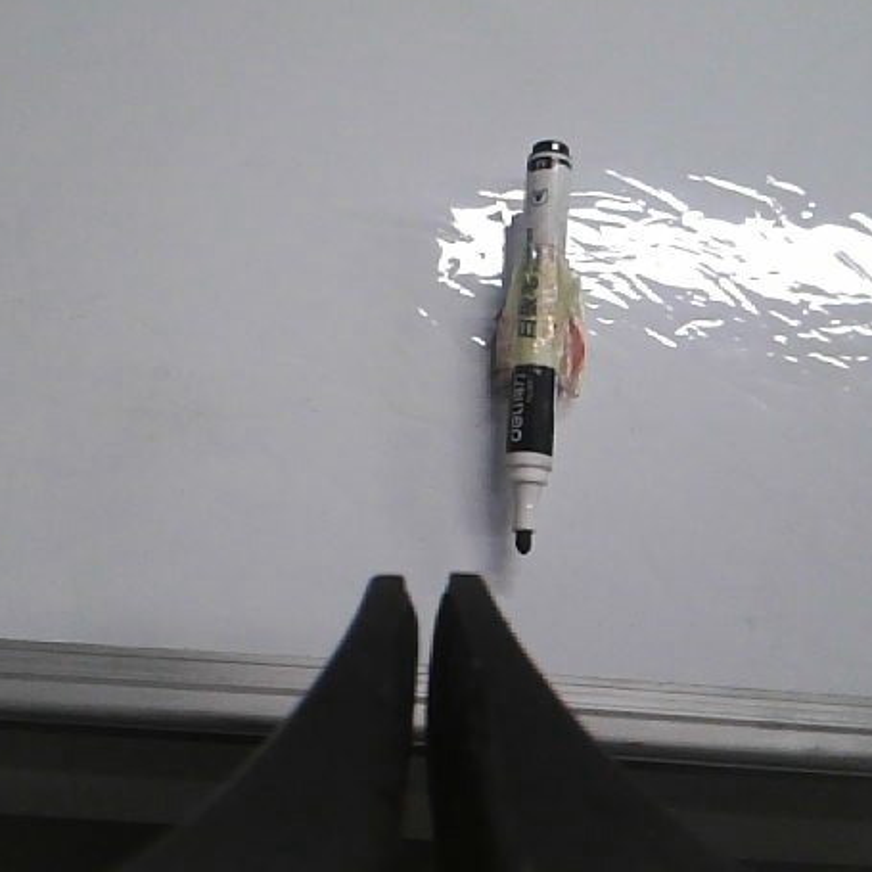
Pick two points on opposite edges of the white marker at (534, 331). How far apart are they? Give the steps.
Actual size ≈ 13.6 cm
Opposite edges: (522, 552), (545, 141)
Size in pixels = √((545 − 522)² + (552 − 141)²) = 412 px
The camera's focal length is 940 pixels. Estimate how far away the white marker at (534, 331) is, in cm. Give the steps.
Depth = focal length × actual size ÷ size in pixels = 940 × 13.6 ÷ 412 = 31.0 cm
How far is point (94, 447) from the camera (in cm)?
30.3
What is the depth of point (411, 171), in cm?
34.9
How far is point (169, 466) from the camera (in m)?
0.304
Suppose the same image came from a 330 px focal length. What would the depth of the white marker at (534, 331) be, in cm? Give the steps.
Depth = focal length × actual size ÷ size in pixels = 330 × 13.6 ÷ 412 = 10.9 cm
